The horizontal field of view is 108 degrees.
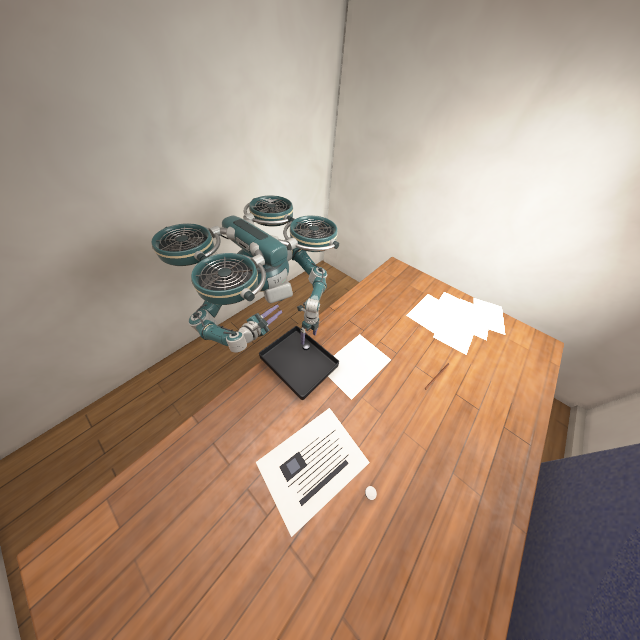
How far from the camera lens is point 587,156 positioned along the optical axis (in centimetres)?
117.8

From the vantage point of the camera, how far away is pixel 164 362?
192.0 centimetres

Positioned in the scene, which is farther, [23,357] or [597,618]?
[23,357]

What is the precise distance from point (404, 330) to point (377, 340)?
0.192 meters

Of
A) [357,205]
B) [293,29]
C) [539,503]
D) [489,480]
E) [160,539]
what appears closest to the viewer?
[160,539]

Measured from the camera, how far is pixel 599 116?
1094 millimetres

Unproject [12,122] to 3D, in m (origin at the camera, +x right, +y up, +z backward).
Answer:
(-1.130, 0.726, -0.840)

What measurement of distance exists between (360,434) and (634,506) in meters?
1.014

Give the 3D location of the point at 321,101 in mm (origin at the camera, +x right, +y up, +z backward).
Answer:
(11, 1652, -1729)

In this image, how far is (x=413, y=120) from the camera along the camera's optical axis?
5.157ft

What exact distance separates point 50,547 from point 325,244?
1.412m

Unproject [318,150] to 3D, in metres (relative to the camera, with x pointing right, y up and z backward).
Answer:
(-0.013, 1.454, -1.961)

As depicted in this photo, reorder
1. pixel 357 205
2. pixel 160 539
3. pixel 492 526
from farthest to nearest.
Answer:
1. pixel 357 205
2. pixel 492 526
3. pixel 160 539

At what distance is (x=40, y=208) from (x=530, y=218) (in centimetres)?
259.9

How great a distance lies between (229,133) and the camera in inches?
54.59

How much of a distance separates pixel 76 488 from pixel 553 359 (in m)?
2.880

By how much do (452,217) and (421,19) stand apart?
3.650ft

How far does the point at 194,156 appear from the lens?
1.317 meters

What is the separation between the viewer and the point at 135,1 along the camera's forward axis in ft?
2.934

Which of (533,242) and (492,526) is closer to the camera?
(492,526)

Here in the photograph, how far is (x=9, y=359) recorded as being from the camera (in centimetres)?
119.8

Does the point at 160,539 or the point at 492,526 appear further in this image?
the point at 492,526

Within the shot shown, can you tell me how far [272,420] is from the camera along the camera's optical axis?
97.9 cm
